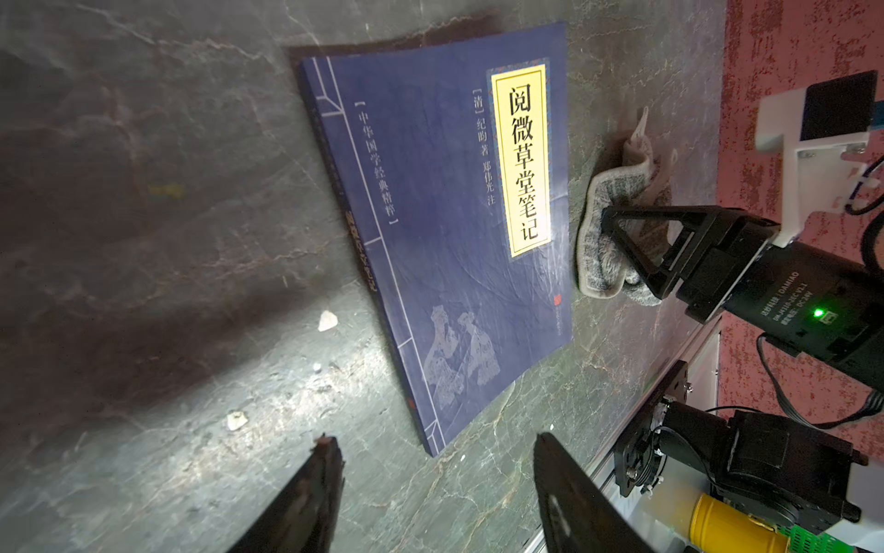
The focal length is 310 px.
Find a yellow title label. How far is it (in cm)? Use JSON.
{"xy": [517, 87], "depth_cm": 16.3}
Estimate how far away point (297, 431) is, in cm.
13.7
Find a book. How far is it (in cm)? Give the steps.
Location: (440, 125)
Opposite edges: (430, 47), (480, 411)
Size in the image = √((480 − 430)² + (411 − 47)²) = 367 px
Real size ≈ 18.5 cm
Depth = focal length × real size / size in the image = 310 × 18.5 / 367 = 15.6 cm
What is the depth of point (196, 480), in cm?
11.6
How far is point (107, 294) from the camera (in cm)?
9.7
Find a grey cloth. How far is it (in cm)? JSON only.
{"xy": [627, 185], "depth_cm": 26.0}
